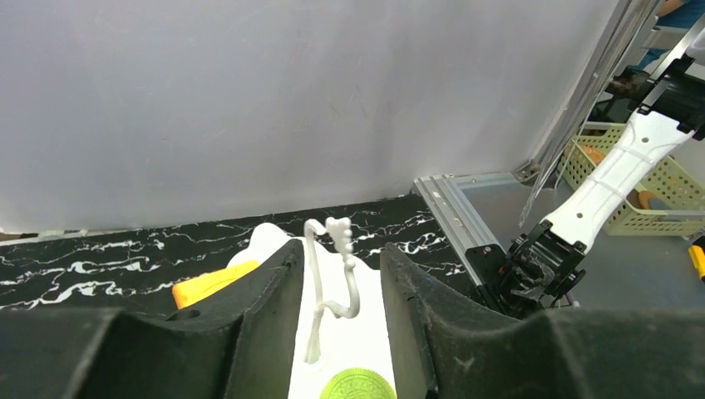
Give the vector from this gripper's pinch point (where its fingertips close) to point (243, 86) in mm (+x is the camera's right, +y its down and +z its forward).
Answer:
(-135, -174, 328)

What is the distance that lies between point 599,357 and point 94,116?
565 millimetres

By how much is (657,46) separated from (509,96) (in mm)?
257

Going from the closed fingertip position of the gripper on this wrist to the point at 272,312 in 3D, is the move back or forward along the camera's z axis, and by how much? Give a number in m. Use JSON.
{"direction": "back", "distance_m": 0.062}

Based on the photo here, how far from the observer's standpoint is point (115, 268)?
1.705 ft

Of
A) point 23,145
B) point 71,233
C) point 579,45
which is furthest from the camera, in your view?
point 579,45

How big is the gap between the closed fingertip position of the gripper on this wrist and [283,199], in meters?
0.515

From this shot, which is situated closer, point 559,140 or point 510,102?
point 510,102

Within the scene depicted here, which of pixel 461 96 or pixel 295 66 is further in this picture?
pixel 461 96

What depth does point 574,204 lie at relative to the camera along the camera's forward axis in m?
0.461

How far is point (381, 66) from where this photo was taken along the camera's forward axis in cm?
51.5

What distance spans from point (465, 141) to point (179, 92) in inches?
20.01

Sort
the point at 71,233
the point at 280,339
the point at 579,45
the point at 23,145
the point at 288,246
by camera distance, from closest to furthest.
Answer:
the point at 280,339 → the point at 288,246 → the point at 23,145 → the point at 71,233 → the point at 579,45

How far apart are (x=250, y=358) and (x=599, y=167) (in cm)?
52.7

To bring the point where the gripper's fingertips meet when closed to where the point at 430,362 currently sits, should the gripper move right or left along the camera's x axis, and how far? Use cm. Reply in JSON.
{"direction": "right", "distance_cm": 1.7}

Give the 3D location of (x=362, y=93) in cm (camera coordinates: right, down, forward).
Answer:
(2.4, -16.4, 53.8)

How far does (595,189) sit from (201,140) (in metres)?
0.538

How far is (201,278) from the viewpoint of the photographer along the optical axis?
0.218 meters

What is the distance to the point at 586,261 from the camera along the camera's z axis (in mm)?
643

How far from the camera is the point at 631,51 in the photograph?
608 mm

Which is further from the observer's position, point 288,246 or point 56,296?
point 56,296

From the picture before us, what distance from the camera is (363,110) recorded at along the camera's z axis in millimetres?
562

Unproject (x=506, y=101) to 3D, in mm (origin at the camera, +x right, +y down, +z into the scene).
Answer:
(295, -186, 656)

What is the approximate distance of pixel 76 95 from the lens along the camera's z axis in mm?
434

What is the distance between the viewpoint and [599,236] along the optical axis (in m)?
0.693

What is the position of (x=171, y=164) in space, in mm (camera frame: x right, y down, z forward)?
(-263, -59, 540)

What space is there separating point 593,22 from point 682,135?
10.99 inches
